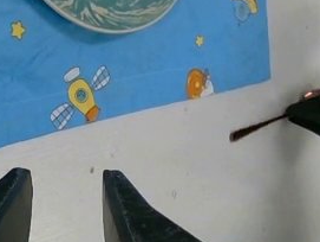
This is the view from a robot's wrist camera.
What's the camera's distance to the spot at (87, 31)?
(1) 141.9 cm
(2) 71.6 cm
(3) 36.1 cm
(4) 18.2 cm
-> 3
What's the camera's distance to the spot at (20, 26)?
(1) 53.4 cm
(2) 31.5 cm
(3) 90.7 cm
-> 2
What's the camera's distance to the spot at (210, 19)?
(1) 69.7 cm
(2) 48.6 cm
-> 2
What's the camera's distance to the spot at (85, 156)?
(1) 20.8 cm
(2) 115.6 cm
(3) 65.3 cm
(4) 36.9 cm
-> 4
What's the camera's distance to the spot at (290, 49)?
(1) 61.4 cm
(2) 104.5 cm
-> 1
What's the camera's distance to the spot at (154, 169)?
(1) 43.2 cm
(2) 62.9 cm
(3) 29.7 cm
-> 1
